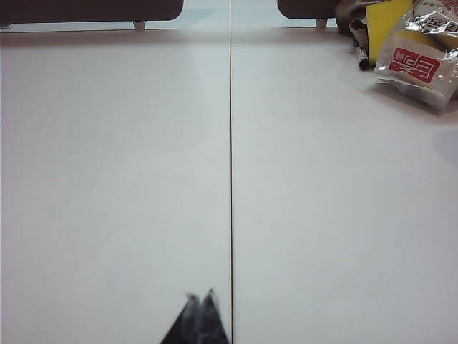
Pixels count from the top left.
From the camera, how far is the red printed label?
Answer: 407 millimeters
How long is the red printed label, measured along its longest visible side?
Answer: 57 millimeters
